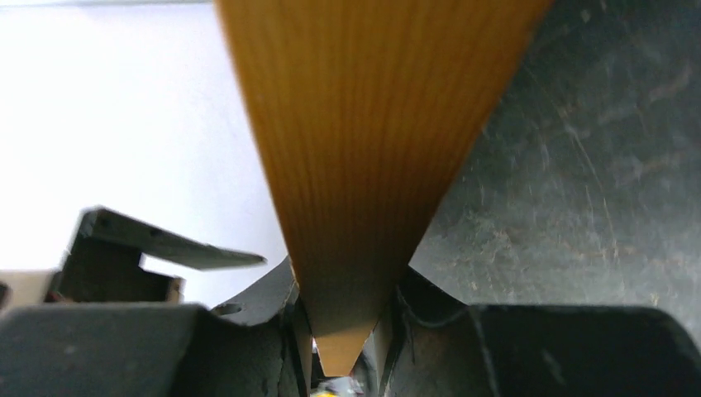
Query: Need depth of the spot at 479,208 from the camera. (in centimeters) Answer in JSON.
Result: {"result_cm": 22.2}
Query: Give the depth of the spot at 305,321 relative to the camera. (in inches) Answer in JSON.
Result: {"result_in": 3.8}
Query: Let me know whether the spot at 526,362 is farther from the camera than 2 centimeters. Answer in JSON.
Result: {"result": true}
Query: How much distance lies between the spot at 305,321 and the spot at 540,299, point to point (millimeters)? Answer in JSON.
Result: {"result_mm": 145}
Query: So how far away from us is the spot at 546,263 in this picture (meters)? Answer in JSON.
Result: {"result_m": 0.177}
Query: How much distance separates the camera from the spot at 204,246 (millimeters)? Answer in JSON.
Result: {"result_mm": 269}
